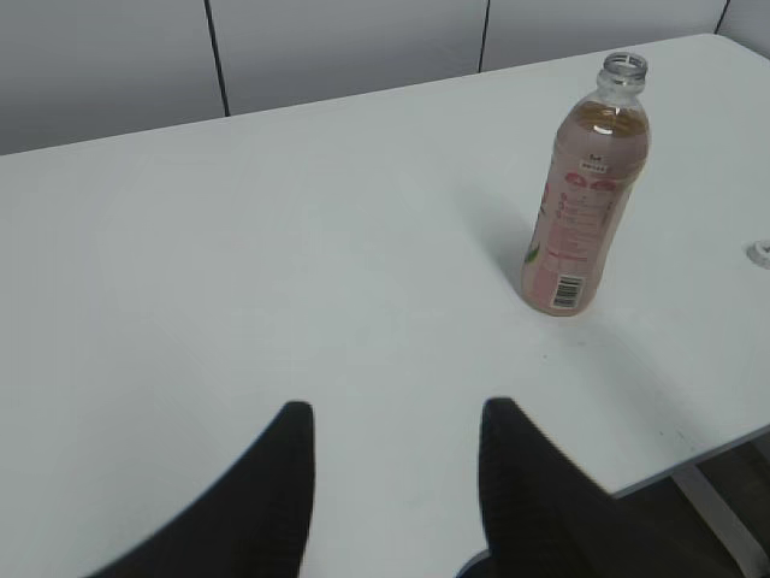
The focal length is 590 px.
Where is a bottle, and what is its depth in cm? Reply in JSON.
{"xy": [603, 137], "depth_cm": 37.6}
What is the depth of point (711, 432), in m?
0.405
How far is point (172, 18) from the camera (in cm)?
67.1
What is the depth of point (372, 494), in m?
0.367
